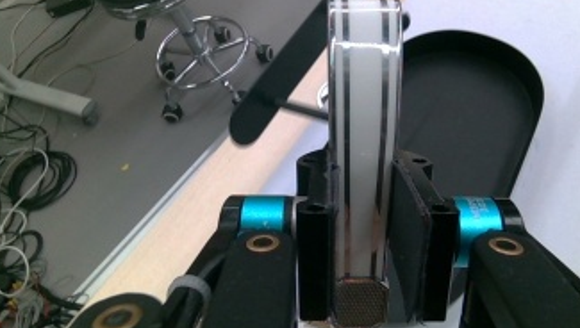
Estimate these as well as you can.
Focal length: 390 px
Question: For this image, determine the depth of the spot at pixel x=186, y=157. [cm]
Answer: Maybe 120.0 centimetres.

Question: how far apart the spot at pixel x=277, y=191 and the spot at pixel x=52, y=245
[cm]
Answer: Just about 104.3 centimetres.

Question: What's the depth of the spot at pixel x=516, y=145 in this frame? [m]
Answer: 0.330 metres or so.

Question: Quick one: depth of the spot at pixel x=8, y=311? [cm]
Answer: I'd estimate 106.4 centimetres.

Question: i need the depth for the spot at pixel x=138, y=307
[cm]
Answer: Looks like 5.9 centimetres.

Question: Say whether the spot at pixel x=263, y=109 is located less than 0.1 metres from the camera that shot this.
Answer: No

